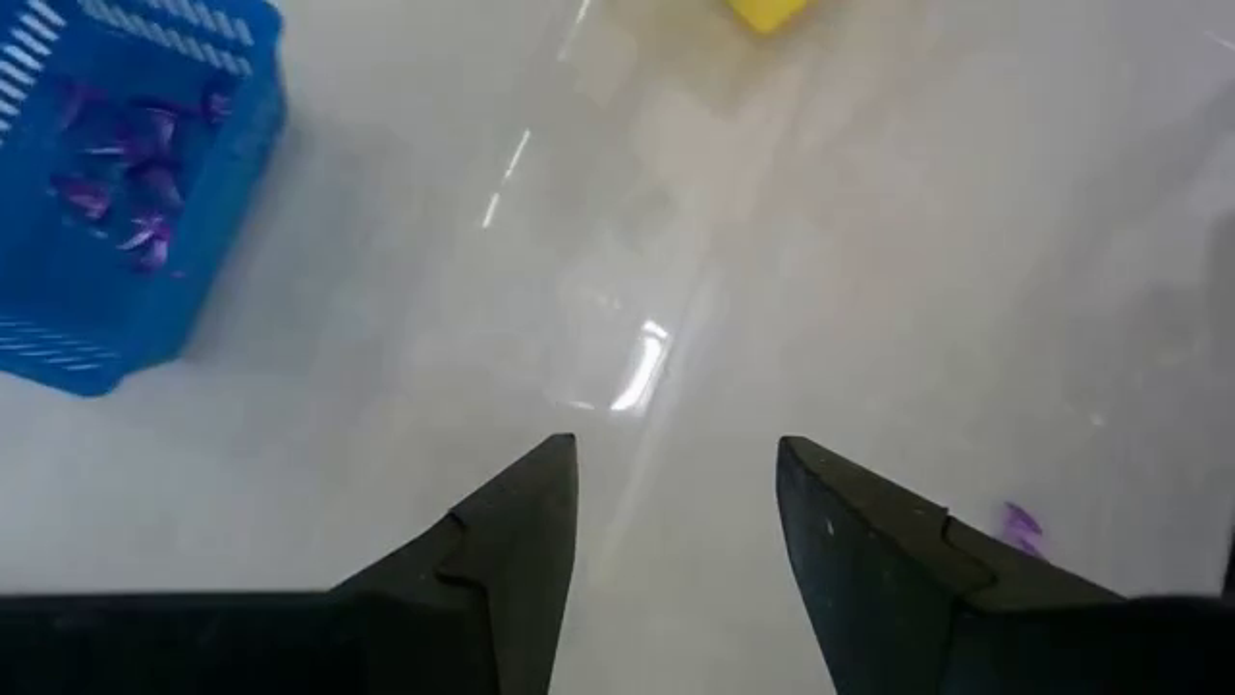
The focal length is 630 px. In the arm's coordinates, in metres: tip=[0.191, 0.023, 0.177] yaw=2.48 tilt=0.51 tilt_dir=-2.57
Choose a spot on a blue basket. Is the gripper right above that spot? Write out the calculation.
Blue basket: pixel (97, 319)
Spot straight below the gripper: (573, 446)
Gap right in the image ≈ -0.198 m
Gap up in the image ≈ 0.052 m
Image right, in the arm's axes = (cos(yaw), sin(yaw)) = (cos(2.48), sin(2.48)) = (-0.789, 0.614)
Image up, in the arm's axes = (-sin(yaw), cos(yaw)) = (-0.614, -0.789)
Move = gap right · image right + gap up · image up = -0.198 · (-0.789, 0.614) + 0.052 · (-0.614, -0.789) = (0.124, -0.163) m
Target = tip + move = (0.191, 0.023) + (0.124, -0.163) = (0.315, -0.140) m
Length of the move = √(0.124² + (-0.163)²) = 0.205 m
Lined up (within 0.02 m)? 0.205 ≥ 0.02, so no
